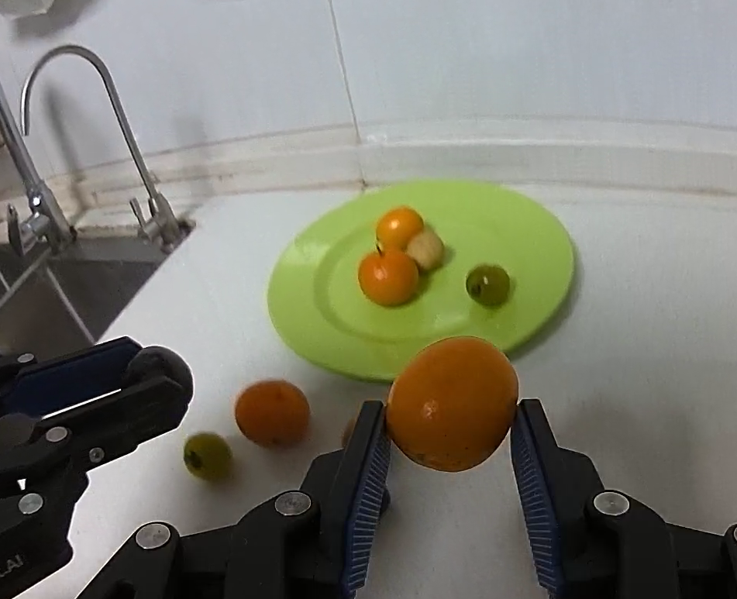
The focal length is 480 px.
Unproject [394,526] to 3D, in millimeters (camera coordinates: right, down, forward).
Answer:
(9, 109, 213)

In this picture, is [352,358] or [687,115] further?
[687,115]

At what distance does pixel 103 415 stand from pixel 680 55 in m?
0.443

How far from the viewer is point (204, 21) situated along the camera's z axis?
42.3 cm

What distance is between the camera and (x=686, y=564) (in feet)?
0.179

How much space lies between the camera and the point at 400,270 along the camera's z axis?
1.013 feet

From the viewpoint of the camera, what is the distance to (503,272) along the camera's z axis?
11.51 inches

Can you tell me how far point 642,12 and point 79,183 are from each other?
30.92 inches

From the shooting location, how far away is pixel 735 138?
0.318 metres

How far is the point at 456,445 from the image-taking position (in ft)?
0.336

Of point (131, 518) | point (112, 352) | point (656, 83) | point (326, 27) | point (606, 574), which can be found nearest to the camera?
point (606, 574)

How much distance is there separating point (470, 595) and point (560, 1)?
41.0cm

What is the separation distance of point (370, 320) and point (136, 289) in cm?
27.7

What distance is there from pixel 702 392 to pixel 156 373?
26.5cm

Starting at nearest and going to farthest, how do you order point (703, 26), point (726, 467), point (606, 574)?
point (606, 574) → point (726, 467) → point (703, 26)

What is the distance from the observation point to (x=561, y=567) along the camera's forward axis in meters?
0.063

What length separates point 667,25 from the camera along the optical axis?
0.285 meters

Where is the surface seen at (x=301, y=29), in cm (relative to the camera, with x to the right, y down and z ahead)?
(-7.4, -25.4, 40.3)

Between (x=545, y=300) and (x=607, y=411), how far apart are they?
7.9 centimetres

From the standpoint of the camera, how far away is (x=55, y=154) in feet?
2.132

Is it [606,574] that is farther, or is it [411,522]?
[411,522]

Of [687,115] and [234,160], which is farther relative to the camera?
[234,160]

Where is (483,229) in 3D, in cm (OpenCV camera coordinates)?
(9.0, -5.5, 36.4)
